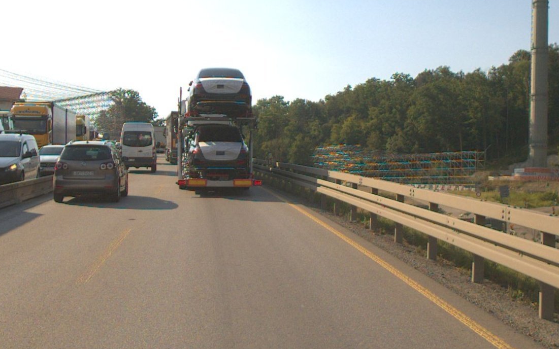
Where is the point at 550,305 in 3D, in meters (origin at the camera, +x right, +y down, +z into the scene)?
(2.85, 1.31, 8.91)

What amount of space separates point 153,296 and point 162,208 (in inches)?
442

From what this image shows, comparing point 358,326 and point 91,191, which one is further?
point 91,191

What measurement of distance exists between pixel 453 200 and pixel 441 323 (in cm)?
400

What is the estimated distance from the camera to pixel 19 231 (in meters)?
14.0

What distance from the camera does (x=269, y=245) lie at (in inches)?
483

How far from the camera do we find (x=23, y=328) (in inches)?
260

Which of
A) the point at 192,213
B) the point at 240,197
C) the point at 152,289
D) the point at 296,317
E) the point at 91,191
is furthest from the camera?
the point at 240,197

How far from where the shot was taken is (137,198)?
22.9 meters

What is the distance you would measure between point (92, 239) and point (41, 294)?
15.6 feet

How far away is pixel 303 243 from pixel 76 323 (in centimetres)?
624

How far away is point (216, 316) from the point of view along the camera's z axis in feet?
24.0

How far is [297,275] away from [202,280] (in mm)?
1159

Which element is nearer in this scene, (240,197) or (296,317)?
(296,317)

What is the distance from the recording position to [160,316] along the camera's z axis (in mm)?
7318

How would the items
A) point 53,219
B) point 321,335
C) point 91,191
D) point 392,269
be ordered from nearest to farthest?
1. point 321,335
2. point 392,269
3. point 53,219
4. point 91,191

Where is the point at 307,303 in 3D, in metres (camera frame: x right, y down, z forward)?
(0.26, 1.16, 7.84)

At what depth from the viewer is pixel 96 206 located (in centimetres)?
2016

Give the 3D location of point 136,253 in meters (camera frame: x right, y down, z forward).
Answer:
(-1.97, 1.03, 11.22)

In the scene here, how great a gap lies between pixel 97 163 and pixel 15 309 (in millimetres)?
13369

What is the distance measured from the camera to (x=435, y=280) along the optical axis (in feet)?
31.1

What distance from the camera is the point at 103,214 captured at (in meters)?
17.5

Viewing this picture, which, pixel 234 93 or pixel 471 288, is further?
pixel 234 93
